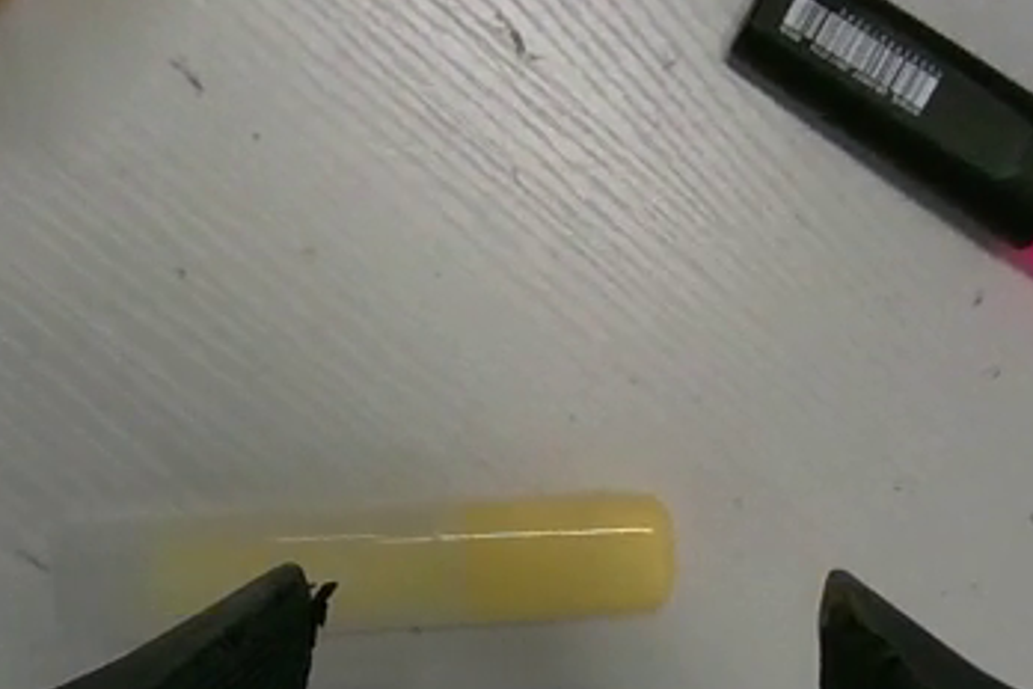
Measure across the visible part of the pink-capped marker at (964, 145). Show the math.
Real size ≈ 2.5 cm
Opposite edges: (934, 191), (1009, 81)
Size in pixels = √((1009 − 934)² + (191 − 81)²) = 133 px
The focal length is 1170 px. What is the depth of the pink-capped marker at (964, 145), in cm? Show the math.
Distance from the camera = focal length × real size / size in pixels = 1170 × 2.5 / 133 = 22.0 cm
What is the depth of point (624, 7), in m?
0.23
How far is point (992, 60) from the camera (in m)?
0.24
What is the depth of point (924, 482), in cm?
25.1
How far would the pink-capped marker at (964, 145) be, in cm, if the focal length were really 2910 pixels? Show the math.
Distance from the camera = focal length × real size / size in pixels = 2910 × 2.5 / 133 = 54.7 cm
